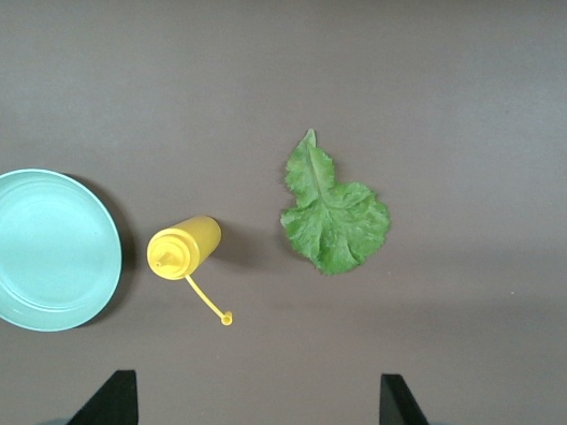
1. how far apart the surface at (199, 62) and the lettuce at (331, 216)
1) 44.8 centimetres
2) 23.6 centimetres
2)
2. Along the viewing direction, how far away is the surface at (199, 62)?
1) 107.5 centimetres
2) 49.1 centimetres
2)
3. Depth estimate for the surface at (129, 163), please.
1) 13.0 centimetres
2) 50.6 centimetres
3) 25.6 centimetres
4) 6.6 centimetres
2)
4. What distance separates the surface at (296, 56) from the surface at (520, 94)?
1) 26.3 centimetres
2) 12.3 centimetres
1)
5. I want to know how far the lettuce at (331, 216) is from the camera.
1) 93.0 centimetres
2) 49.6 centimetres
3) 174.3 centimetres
2)
